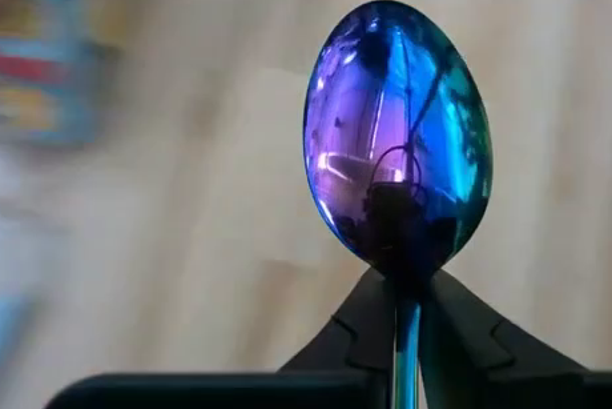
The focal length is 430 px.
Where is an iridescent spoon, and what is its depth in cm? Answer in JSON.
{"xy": [397, 139], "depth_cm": 8.8}
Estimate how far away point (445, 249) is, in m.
0.09
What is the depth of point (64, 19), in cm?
25.0
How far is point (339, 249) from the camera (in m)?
0.28
